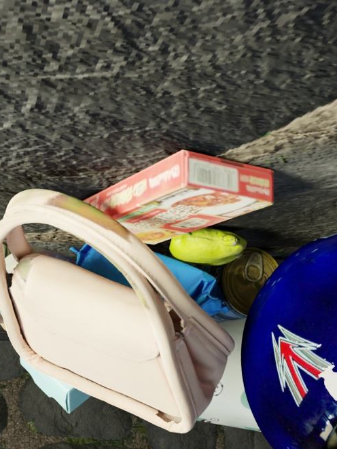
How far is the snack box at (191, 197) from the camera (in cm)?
45.1
